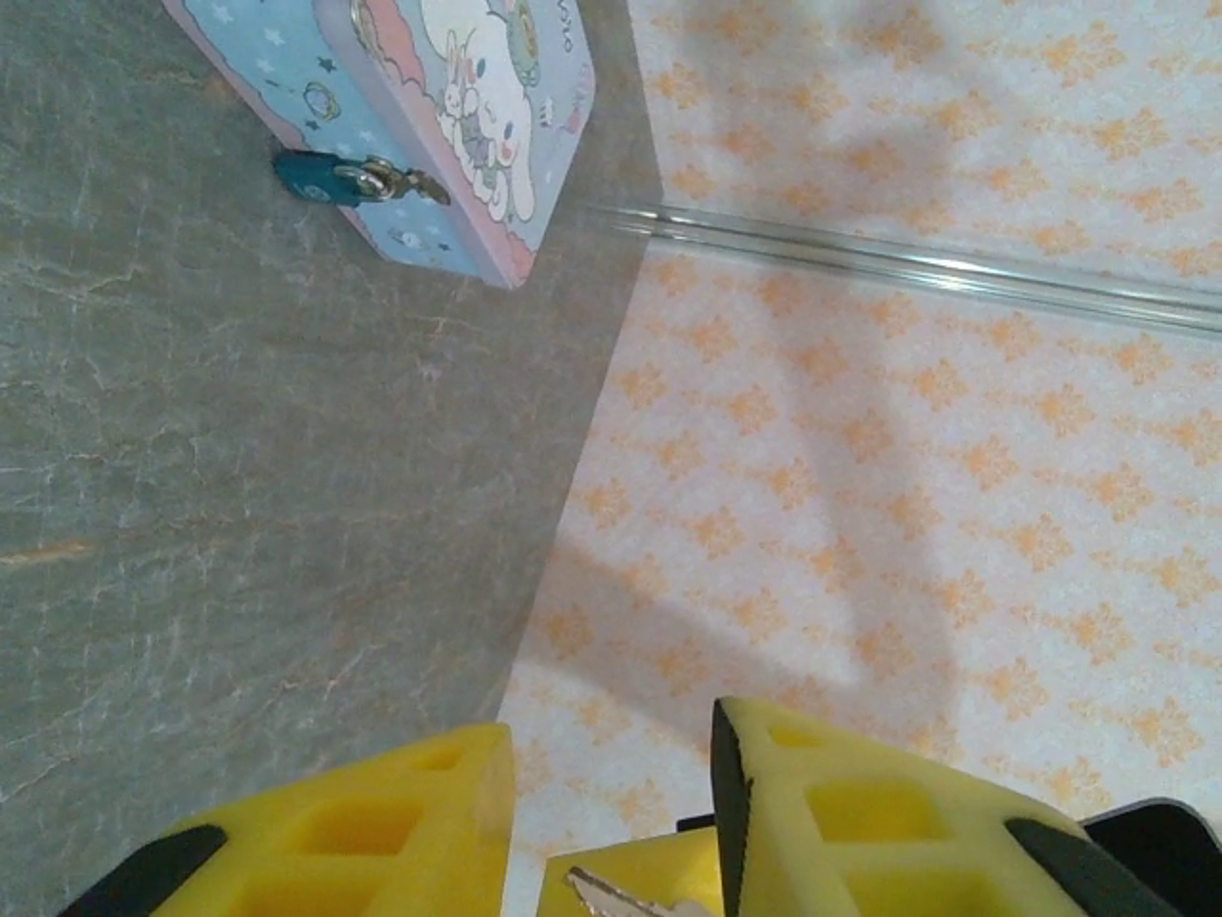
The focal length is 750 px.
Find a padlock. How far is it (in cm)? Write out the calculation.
Pixel: (335, 180)
Edge pixels: (276, 173), (447, 191)
Size in the image = sqrt((447 - 276)**2 + (191 - 173)**2) = 172 px
Physical size ~ 7.0 cm
Distance = focal length * physical size / size in the image = 750 * 7.0 / 172 = 30.5 cm
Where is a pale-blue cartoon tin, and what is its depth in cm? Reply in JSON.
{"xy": [478, 115], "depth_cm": 29.1}
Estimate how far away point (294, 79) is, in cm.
25.2
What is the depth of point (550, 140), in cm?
35.8
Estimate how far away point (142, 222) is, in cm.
24.7
